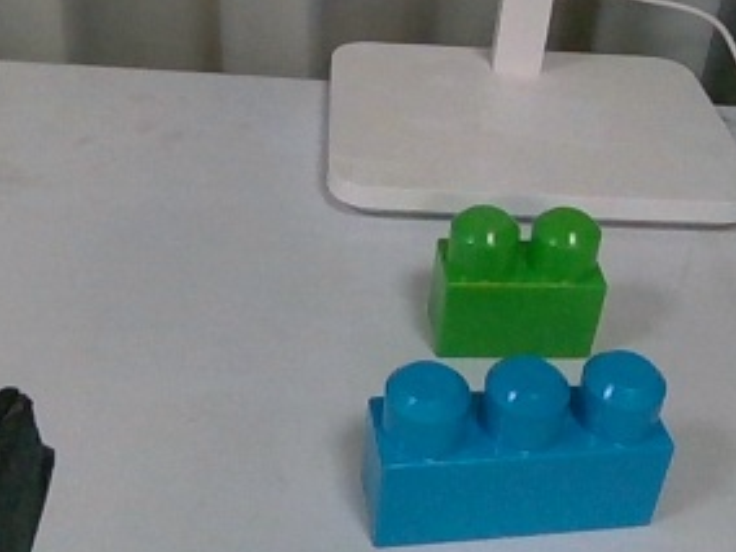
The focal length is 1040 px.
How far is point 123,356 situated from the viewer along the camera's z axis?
1.372 ft

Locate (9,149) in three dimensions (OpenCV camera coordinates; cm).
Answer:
(-19.3, -6.8, 55.2)

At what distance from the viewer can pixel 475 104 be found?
0.581 metres

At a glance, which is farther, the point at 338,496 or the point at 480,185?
the point at 480,185

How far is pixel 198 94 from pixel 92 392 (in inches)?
10.48

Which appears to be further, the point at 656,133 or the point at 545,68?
the point at 545,68

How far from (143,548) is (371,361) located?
12.4 centimetres

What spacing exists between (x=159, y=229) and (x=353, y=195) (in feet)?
0.312

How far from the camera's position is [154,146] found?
0.561 m

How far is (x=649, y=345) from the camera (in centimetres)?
44.1

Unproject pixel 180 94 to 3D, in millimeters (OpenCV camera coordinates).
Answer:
(-113, -109, 616)

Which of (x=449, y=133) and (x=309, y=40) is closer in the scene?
(x=449, y=133)

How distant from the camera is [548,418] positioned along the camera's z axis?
31.9 centimetres

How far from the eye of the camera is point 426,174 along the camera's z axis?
1.681ft

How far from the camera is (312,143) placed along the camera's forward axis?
1.879ft

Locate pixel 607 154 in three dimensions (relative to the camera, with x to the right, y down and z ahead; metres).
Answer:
(0.126, -0.064, 0.543)

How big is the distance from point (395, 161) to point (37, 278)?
0.182 meters

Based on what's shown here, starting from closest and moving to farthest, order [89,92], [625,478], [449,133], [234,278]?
[625,478] < [234,278] < [449,133] < [89,92]

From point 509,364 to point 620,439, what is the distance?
1.66 inches

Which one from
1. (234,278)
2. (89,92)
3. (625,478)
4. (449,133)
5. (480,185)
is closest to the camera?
(625,478)

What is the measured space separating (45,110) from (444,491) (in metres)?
0.373

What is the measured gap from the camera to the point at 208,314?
1.452ft

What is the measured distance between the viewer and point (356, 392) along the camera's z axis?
0.406m
